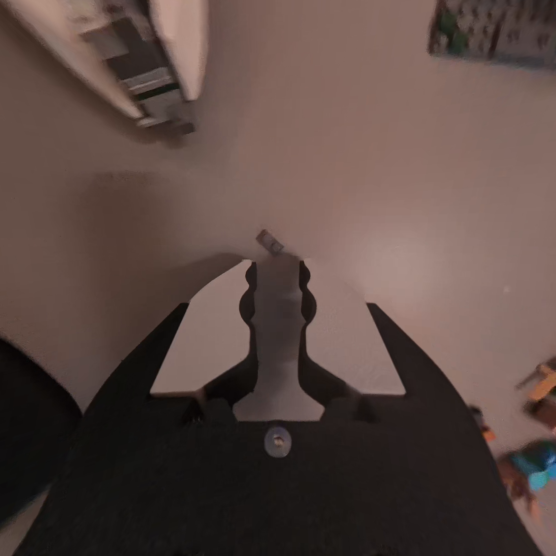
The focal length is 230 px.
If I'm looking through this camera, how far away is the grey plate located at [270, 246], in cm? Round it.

15 centimeters

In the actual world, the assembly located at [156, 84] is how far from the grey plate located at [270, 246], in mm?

90 millimeters

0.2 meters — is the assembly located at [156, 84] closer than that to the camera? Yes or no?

Yes

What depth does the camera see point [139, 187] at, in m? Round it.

0.14 meters

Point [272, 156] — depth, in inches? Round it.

6 inches

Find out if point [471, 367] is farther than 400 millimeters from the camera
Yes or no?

No

